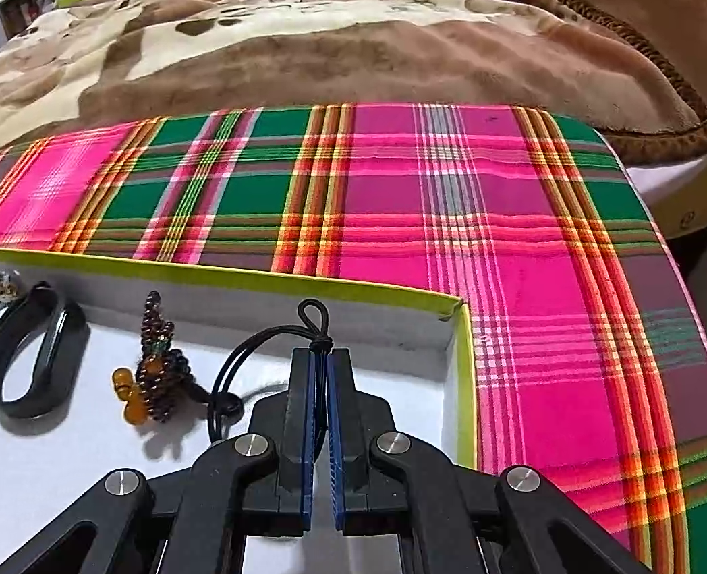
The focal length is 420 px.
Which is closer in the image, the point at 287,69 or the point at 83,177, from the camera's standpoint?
the point at 83,177

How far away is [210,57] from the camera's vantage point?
0.486 metres

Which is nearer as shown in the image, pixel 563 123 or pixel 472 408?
pixel 472 408

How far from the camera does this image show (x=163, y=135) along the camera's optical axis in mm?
263

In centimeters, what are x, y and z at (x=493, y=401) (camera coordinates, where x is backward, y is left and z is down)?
(-14.3, -5.2, 4.2)

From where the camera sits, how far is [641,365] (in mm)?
145

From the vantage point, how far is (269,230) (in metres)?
0.200

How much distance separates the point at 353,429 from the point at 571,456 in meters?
0.094

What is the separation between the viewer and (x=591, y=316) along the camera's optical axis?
16.1cm

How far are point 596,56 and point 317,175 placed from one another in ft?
1.704

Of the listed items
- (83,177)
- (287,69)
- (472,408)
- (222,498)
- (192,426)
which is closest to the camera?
(222,498)

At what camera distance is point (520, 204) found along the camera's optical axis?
20.4 centimetres

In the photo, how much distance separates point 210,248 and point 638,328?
0.680ft

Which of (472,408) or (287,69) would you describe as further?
(287,69)

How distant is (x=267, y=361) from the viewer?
15.4cm

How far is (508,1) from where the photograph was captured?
624mm

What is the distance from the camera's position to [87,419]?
0.447 ft

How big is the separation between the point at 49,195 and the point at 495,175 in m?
0.298

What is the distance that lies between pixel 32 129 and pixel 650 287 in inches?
27.47

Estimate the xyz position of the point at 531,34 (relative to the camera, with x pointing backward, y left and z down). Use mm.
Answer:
(-533, -297, -395)

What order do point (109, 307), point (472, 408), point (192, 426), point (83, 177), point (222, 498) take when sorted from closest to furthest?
point (222, 498) → point (472, 408) → point (192, 426) → point (109, 307) → point (83, 177)

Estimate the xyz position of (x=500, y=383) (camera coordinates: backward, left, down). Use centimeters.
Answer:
(-14.7, -5.5, 3.7)
